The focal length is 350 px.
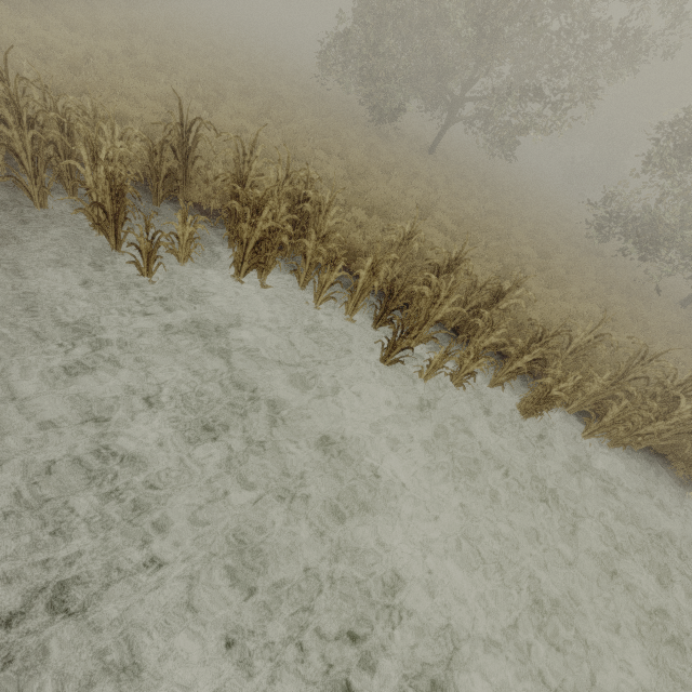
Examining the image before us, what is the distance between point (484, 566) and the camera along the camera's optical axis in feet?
15.2

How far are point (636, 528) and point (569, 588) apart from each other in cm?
232

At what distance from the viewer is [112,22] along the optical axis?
1477cm

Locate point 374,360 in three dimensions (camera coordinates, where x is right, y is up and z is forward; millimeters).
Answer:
(543, -277, 6559)

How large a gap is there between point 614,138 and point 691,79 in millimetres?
7799

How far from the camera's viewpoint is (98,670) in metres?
2.73

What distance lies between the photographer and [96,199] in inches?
218

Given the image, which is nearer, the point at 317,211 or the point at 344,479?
the point at 344,479

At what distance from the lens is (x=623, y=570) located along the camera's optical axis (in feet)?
17.7

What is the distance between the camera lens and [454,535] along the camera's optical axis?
4793 mm

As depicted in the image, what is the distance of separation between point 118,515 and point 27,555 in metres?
0.68

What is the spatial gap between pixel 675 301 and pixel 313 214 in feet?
72.6

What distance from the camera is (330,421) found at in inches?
207

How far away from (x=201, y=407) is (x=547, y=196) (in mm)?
34717

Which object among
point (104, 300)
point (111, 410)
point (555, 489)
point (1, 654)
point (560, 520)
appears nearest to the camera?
point (1, 654)

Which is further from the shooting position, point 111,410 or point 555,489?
point 555,489

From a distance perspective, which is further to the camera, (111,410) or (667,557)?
(667,557)

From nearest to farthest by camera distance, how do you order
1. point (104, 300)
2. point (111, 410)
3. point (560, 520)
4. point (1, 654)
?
point (1, 654), point (111, 410), point (104, 300), point (560, 520)

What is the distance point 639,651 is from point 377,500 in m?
4.02

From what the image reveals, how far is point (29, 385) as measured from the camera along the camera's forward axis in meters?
3.94

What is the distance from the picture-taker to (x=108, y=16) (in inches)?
588

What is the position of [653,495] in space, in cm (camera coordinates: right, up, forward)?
(604, -294, 680)

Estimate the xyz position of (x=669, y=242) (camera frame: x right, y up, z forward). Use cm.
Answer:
(1425, 454, 1523)
